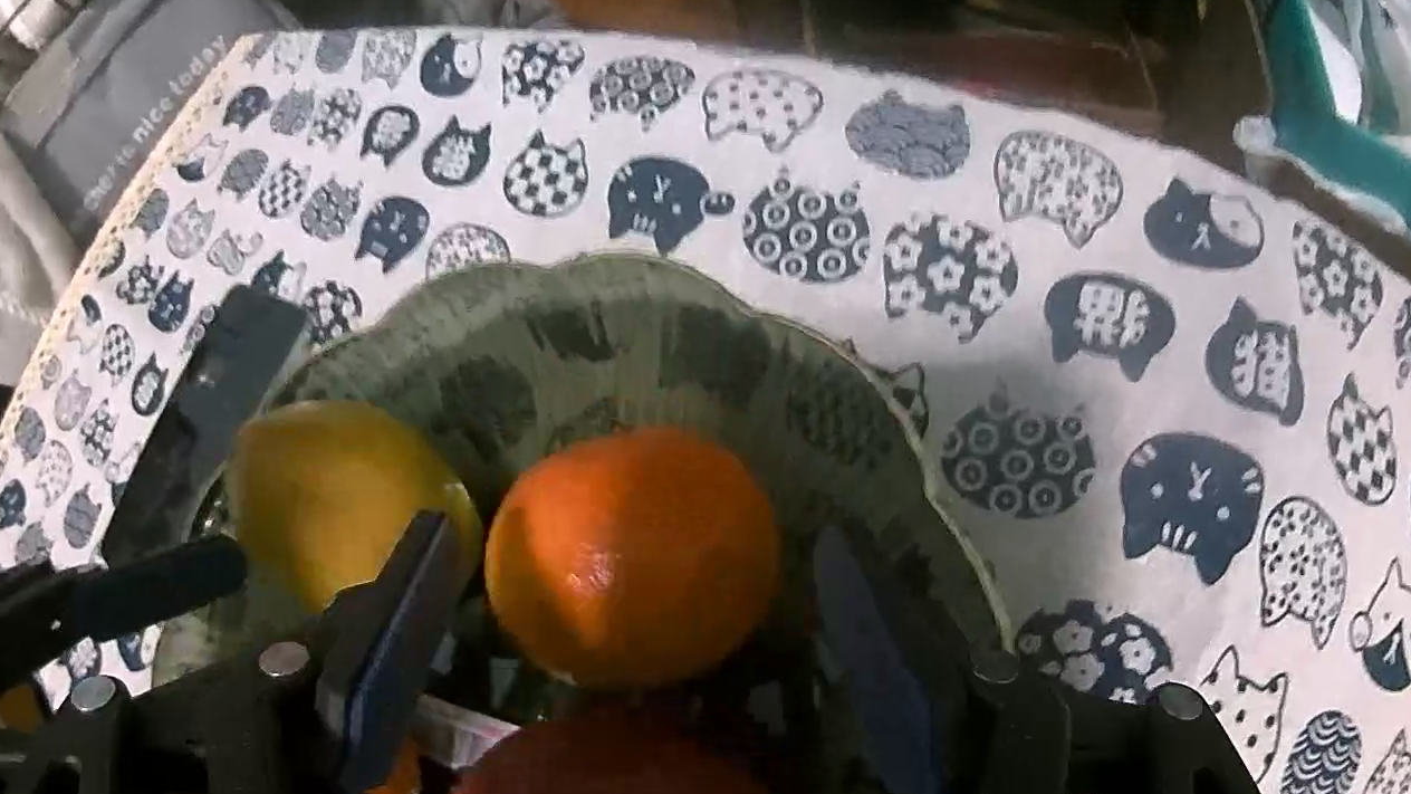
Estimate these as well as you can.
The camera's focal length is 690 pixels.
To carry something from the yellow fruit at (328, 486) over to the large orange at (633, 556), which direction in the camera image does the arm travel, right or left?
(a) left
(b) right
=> b
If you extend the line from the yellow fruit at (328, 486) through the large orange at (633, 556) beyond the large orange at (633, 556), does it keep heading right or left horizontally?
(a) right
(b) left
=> a
